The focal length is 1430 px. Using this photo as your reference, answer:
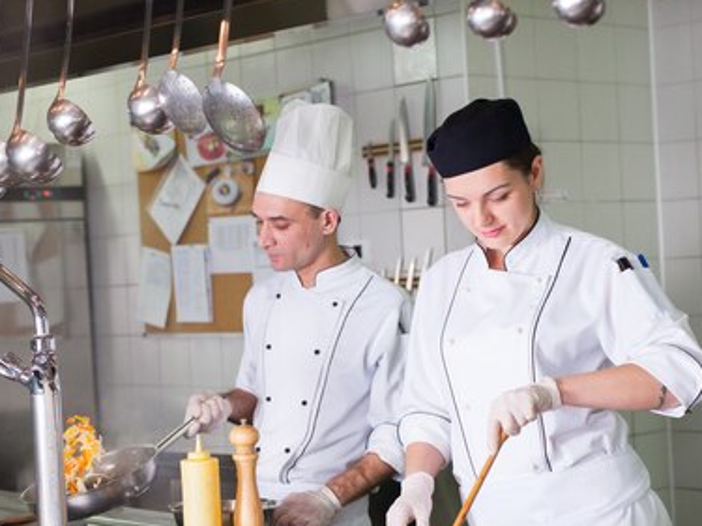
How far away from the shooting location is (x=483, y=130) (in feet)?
9.21

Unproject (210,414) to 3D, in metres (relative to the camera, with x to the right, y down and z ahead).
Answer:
(-0.32, 0.34, 3.23)

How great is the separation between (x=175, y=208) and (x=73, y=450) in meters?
3.19

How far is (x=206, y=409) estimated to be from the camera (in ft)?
10.6

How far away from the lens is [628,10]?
556 cm

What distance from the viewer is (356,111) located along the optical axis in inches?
210

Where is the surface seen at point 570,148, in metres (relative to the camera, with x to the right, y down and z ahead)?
(0.82, -0.43, 5.33)

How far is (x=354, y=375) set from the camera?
3538 millimetres

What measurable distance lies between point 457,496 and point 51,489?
186 cm

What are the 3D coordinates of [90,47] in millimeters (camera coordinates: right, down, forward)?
(-670, -554, 3710)

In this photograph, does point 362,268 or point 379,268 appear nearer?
point 362,268

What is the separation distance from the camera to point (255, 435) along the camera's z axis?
2564 millimetres

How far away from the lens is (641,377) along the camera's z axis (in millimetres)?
2630

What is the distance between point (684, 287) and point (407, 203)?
1.18 m

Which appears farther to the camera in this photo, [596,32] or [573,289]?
[596,32]

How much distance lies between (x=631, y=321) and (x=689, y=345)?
0.14 metres

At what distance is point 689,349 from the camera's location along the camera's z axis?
8.77ft

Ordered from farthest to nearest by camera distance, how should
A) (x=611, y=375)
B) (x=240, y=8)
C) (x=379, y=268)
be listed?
(x=379, y=268) → (x=240, y=8) → (x=611, y=375)

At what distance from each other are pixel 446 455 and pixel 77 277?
372 centimetres

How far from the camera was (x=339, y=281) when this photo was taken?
3594 mm

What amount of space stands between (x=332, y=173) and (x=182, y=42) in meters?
0.50

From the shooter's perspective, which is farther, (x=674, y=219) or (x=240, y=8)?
(x=674, y=219)

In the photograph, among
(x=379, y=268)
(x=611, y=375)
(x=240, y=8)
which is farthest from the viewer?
(x=379, y=268)
